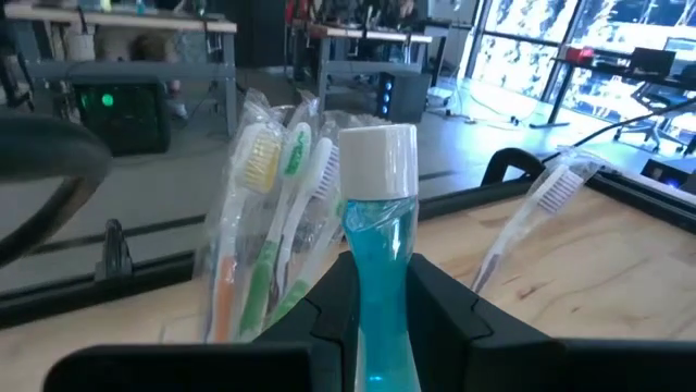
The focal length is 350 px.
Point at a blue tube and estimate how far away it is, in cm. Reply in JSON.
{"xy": [377, 221], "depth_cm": 9.1}
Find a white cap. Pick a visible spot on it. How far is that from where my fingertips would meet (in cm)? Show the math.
Where the fingertips would meet: at (382, 261), depth ≈ 11.0 cm
White cap: at (377, 148), depth ≈ 8.8 cm
Forward = object depth - fingertip depth = 8.8 - 11.0 = -2.2 cm
Right of the fingertips ≈ -0.3 cm
Down from the fingertips ≈ -3.2 cm
Straight-line distance = √(forward² + right² + down²) = √((-2.2)² + (-0.3)² + (-3.2)²) = 3.9 cm
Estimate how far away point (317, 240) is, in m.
0.177
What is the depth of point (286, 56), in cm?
491.6
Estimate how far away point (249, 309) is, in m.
0.178
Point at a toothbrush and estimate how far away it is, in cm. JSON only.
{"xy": [296, 150], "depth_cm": 17.4}
